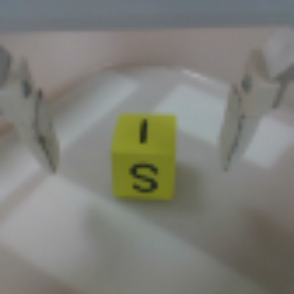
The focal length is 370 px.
Measured across, the yellow cube comes to 28 mm.
Relative to the camera, the yellow cube sits at a depth of 175 mm.
End to end, the yellow cube spans about 44 mm.
From the viewpoint of this photo, the white plastic tub is 184 mm away.
As the crow flies, the yellow cube located at (145, 159) to the white plastic tub located at (71, 236) is 54 mm.
